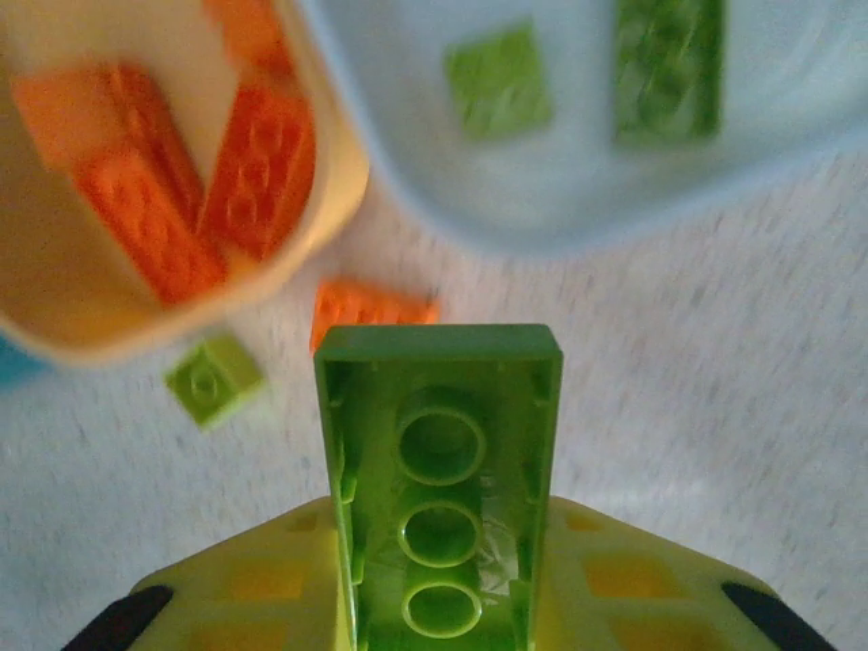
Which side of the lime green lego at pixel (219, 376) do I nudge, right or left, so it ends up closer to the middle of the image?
left
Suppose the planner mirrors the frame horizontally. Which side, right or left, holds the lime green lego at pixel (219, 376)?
right
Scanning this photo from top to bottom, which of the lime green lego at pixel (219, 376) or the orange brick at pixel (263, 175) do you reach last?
the lime green lego
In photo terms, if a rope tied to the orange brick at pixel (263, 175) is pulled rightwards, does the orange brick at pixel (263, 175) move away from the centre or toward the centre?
toward the centre
